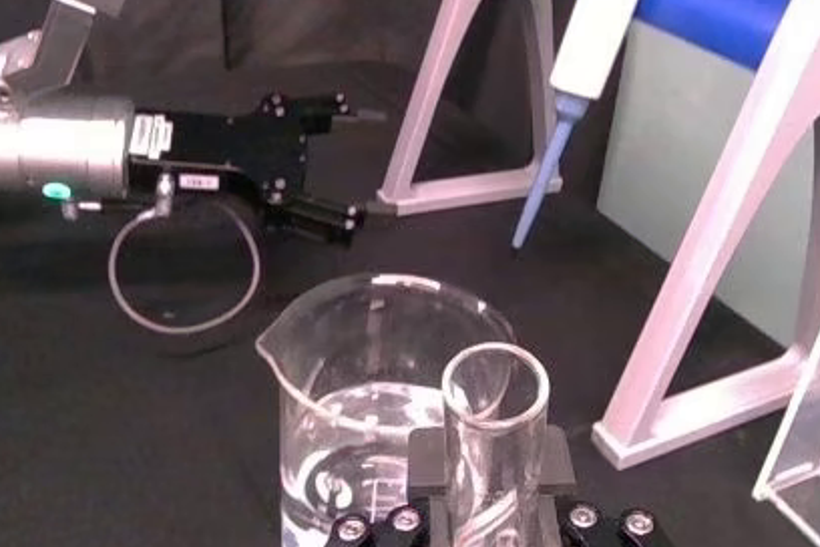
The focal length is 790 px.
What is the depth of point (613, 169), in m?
1.072
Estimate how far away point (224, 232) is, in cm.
57.7
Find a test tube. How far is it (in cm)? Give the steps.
Pixel: (493, 493)
Edge pixels: (447, 477), (537, 477)
Span in pixels = 537 − 447 = 90 px
Real span ≈ 1.6 cm
Distance from the camera = focal length × real span ÷ span in pixels = 790 × 1.6 ÷ 90 = 14.0 cm
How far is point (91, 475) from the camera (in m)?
0.380
